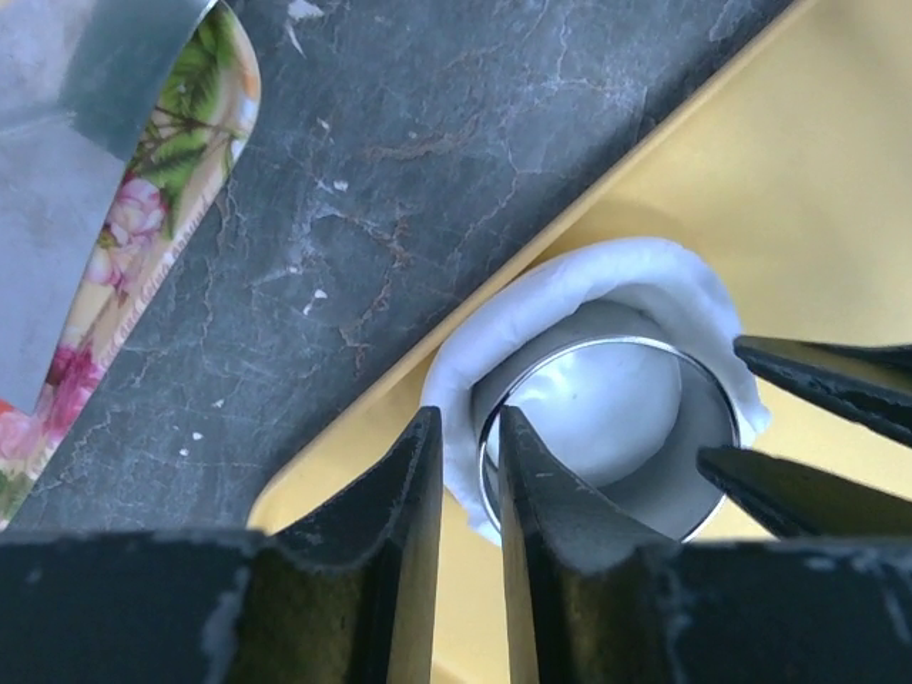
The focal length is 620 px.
Q1. Need the left-right offset of the grey blade wrt the fingertips. Measure in centimetres. Tell me briefly.
A1. About 10.9 cm left, I think.

Q2. the yellow board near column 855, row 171 less than 7 cm from the end effector fingertips
(Y/N)
A2. N

Q3. Approach-axis distance from fingertips to the grey blade, please. Measure in centimetres. Tell me briefly.
A3. Approximately 5.1 cm.

